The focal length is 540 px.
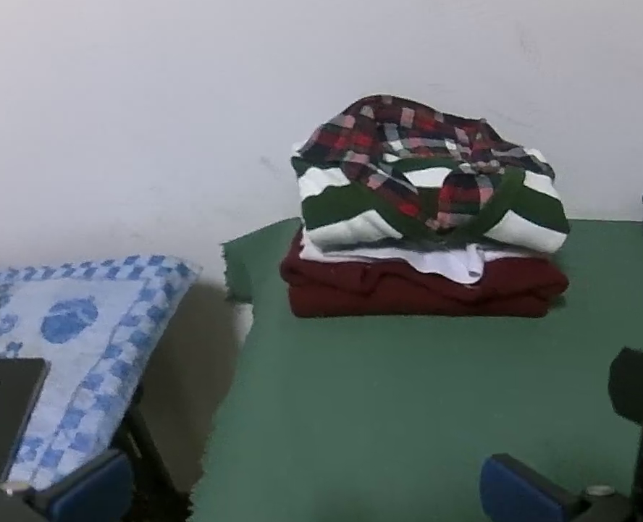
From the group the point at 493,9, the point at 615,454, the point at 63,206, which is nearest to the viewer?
the point at 615,454

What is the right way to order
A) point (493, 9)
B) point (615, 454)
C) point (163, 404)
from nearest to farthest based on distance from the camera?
point (615, 454), point (493, 9), point (163, 404)

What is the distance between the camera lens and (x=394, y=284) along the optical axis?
483 mm

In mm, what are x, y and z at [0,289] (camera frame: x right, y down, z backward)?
(-409, 25, -605)

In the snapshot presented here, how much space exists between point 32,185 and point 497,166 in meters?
0.57

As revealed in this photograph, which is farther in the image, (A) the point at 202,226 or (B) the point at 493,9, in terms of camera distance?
(A) the point at 202,226

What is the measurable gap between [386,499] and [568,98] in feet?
1.59

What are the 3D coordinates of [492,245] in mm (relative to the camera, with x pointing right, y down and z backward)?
(152, -17, -468)

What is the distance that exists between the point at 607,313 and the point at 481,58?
0.30 metres

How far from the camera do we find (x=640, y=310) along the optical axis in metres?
0.48

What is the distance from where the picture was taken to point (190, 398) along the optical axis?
2.756 ft

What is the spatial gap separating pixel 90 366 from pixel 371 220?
0.29 metres

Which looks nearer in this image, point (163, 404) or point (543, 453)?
point (543, 453)

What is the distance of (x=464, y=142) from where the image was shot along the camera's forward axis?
0.53m

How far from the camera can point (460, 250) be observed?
47.5 cm

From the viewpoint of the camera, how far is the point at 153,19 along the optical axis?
0.54m

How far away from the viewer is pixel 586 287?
0.52 metres

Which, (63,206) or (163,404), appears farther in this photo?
(163,404)

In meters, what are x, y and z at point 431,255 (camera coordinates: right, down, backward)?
(0.097, -0.006, -0.477)

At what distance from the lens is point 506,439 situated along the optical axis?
36.4 cm

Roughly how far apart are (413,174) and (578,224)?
0.29 meters

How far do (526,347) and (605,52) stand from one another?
0.36 metres

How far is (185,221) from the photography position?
674 mm
